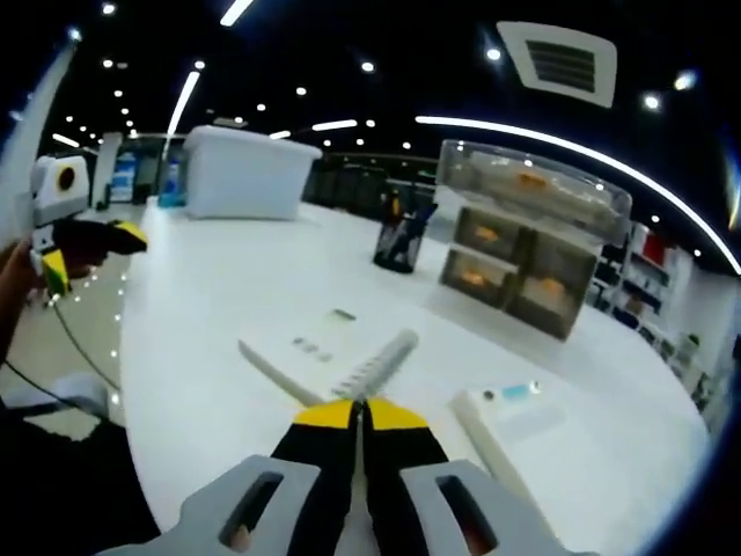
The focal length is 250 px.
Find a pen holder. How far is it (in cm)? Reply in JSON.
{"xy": [400, 238], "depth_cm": 41.3}
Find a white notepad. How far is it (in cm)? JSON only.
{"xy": [338, 353], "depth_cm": 15.1}
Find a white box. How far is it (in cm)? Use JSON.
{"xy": [243, 174], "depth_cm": 54.6}
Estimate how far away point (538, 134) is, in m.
2.346
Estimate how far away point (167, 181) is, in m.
0.826
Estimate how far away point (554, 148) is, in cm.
271.6
